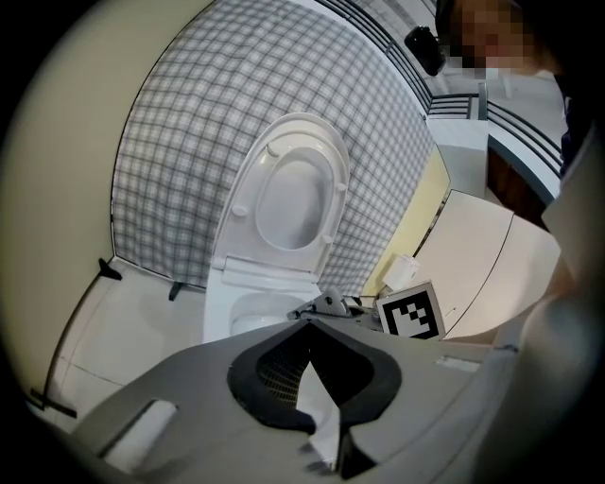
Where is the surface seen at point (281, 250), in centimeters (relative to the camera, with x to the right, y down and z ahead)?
(-7.0, 2.2, 42.1)

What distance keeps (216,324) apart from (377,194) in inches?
40.61

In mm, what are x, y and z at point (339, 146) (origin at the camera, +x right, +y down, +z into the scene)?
(127, -348, 454)

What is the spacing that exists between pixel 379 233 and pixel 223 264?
3.505ft

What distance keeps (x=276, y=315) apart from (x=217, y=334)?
0.25 meters

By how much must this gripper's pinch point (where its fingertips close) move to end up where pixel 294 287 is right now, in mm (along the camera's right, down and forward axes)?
(-41, 92, 337)

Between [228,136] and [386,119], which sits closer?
[228,136]

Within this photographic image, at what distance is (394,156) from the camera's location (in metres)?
0.78

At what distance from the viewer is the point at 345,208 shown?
2.655ft

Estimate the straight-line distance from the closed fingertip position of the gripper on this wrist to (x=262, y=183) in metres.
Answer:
0.34

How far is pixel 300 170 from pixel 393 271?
121.7 centimetres

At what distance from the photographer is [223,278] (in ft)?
1.12

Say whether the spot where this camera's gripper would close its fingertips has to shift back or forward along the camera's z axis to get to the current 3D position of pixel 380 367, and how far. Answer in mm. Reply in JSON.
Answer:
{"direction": "back", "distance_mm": 65}

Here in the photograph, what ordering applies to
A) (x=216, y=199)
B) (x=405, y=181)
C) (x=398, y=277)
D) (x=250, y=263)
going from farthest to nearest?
(x=398, y=277) > (x=405, y=181) > (x=216, y=199) > (x=250, y=263)

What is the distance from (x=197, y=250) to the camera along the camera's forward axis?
61.1 centimetres

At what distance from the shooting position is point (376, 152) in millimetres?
719

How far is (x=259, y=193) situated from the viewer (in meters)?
0.35

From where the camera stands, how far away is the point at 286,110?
477mm

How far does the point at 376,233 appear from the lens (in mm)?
1028

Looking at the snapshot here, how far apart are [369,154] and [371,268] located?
0.94 metres

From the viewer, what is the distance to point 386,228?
1054mm

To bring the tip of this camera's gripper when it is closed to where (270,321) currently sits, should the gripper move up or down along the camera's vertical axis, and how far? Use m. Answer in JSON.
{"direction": "down", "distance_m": 0.219}

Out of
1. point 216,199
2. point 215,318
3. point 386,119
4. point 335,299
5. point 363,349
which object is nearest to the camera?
point 363,349

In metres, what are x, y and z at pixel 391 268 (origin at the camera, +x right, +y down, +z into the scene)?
(0.809, 0.244, 1.197)

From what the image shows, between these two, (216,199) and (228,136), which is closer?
(228,136)

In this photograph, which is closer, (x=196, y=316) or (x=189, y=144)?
(x=189, y=144)

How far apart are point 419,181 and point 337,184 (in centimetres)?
110.0
